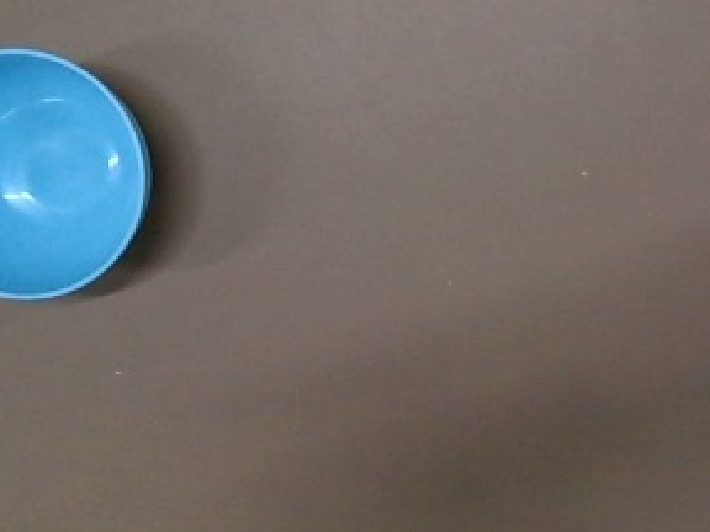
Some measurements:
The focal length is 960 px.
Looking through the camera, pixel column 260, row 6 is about 555 mm away.
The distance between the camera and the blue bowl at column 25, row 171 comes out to 580 mm.
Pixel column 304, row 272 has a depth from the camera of 575 mm.
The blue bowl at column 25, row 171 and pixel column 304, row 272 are 169 mm apart.
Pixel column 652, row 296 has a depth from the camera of 546 mm.
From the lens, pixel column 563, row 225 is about 548 mm away.
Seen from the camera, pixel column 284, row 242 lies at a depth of 574 mm.
